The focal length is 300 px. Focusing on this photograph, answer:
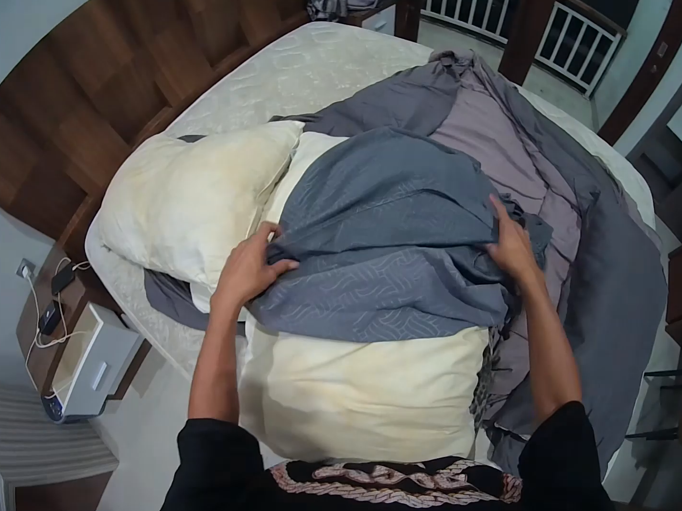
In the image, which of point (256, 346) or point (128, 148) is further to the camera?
point (128, 148)

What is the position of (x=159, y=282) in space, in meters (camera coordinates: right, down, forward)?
(-0.497, 0.073, 0.696)

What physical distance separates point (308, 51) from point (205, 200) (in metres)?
0.984

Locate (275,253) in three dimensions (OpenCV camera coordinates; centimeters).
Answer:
(-9.5, -0.4, 42.2)

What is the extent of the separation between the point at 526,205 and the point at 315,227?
65.2 cm

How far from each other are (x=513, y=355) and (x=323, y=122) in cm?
80.8

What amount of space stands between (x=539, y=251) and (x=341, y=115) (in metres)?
0.681

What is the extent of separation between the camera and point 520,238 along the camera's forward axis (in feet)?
1.307

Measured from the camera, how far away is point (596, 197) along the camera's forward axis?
587mm

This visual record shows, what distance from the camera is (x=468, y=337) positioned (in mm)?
380

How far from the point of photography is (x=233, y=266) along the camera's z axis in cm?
37.9

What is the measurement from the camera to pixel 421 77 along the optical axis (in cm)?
90.0

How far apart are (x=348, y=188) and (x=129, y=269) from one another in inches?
29.07

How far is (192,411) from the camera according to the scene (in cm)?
32.8

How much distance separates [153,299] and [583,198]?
4.142 feet

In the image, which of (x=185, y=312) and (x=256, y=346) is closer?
(x=256, y=346)

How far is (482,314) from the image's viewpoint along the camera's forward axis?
15.40 inches

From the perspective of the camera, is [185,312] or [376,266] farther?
[185,312]

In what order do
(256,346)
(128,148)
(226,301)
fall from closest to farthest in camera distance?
1. (226,301)
2. (256,346)
3. (128,148)

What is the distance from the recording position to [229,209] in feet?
1.711

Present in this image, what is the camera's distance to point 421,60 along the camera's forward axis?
3.381 feet

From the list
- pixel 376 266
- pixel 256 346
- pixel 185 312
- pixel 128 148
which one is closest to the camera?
pixel 376 266

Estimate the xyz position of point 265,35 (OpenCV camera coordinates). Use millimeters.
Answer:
(-362, -1063, 1096)
